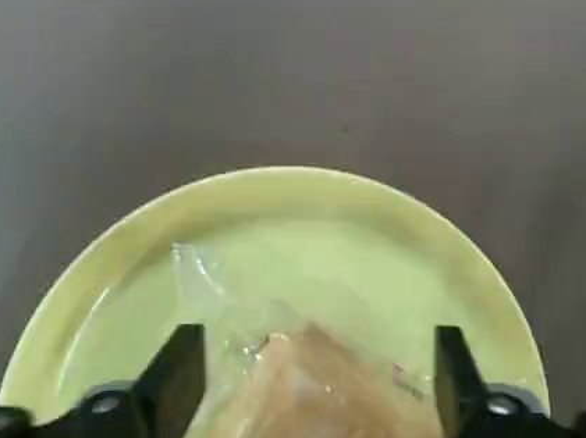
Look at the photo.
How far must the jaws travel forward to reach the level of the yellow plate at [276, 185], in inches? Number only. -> 1.6
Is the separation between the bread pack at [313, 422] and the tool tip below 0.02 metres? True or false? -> false
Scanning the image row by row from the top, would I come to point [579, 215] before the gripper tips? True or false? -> true
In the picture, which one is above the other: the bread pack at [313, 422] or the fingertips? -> the fingertips
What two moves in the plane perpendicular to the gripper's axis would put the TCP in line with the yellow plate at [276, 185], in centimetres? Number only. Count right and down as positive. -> -1.9, -4.0
